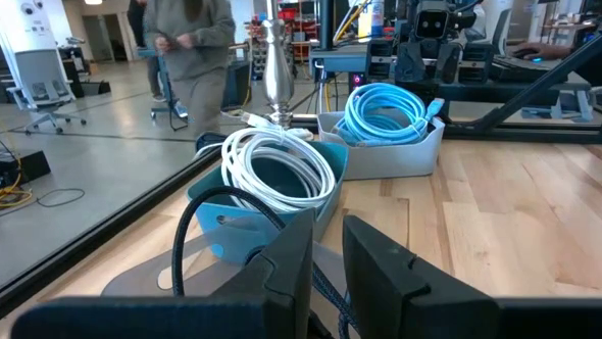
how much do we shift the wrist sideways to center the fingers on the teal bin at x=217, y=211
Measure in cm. 9.7 cm left
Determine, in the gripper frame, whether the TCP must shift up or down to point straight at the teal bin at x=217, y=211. down
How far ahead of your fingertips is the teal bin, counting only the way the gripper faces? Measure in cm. 22.6 cm
